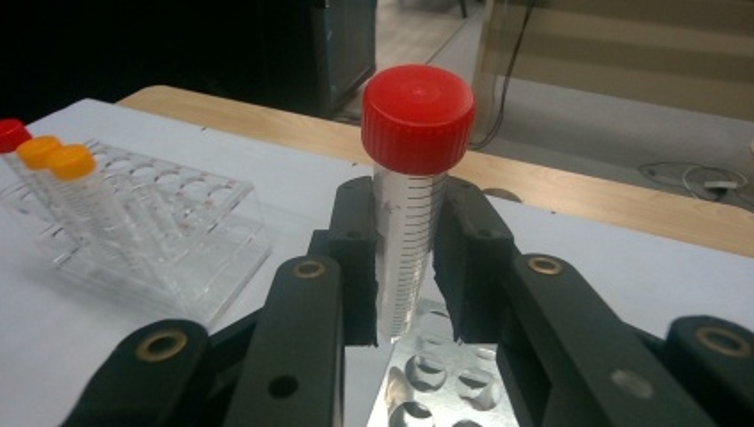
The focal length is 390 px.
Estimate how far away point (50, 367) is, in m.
0.247
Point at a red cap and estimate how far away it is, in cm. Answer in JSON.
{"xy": [417, 112], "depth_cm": 5.8}
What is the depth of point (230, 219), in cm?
30.2
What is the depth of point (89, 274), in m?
0.303
